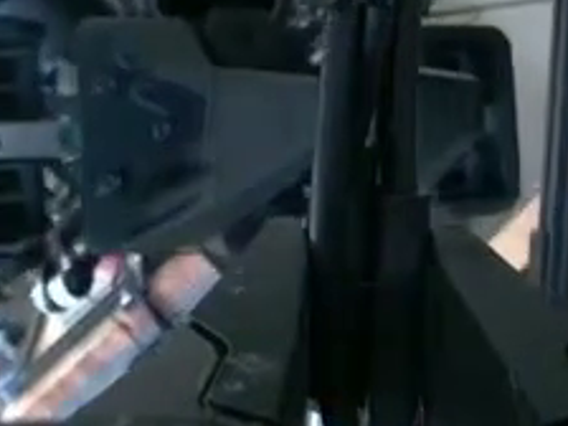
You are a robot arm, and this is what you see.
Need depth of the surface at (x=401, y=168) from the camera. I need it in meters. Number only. 0.092
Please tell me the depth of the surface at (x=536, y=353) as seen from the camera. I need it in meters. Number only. 0.070
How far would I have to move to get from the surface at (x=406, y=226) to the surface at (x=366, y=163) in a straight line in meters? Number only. 0.009
